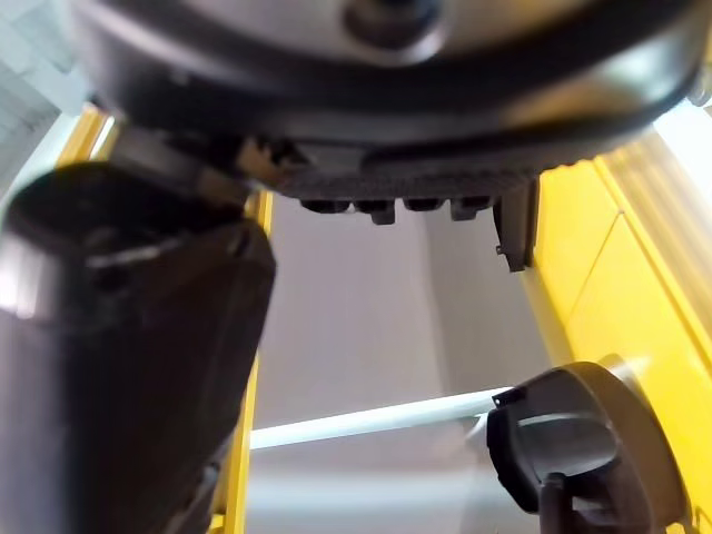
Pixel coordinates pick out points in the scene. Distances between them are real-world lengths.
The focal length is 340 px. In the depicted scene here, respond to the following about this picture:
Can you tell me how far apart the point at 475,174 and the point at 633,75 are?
0.025 meters

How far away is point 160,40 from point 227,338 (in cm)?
4.8

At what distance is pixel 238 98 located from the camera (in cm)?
4.7

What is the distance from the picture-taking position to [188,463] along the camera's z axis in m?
0.066

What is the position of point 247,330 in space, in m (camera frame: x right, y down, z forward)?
(-0.024, 0.012, 0.069)

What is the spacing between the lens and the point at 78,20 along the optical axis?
4.1cm

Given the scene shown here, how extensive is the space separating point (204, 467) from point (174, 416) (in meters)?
0.021

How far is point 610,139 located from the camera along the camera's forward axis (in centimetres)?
5.3

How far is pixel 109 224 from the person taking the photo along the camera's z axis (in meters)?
0.046

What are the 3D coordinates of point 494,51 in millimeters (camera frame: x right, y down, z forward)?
(17, -29, 44)

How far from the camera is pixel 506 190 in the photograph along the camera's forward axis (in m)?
0.070

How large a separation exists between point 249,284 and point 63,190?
31 millimetres

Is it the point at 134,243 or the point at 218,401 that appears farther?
the point at 218,401

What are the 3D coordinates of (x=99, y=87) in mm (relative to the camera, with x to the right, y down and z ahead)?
(-38, -27, 48)

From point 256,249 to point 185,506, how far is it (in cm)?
5.6

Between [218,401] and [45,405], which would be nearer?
[45,405]

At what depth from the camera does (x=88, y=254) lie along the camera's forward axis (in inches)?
1.65

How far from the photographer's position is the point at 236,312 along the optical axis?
6.4cm

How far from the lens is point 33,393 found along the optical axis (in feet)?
0.140

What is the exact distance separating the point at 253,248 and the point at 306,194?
1.5 cm

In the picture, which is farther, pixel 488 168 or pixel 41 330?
pixel 488 168
